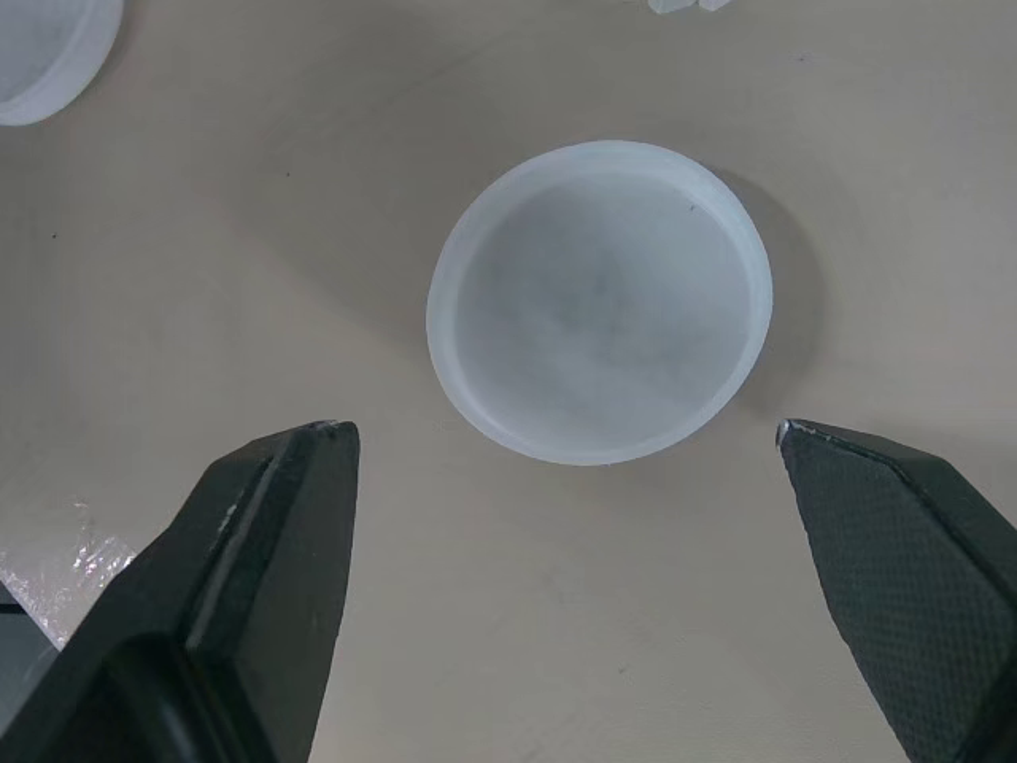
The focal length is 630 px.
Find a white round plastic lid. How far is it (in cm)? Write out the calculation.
Position in the image: (601, 294)
Edge pixels: (428, 302), (771, 302)
Apparent size = 771 − 428 = 343 px
Physical size ≈ 6.4 cm
Distance = focal length × physical size / apparent size = 630 × 6.4 / 343 = 11.8 cm
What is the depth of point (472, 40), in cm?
14.3
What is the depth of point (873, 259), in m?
0.11
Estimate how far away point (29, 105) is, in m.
0.18
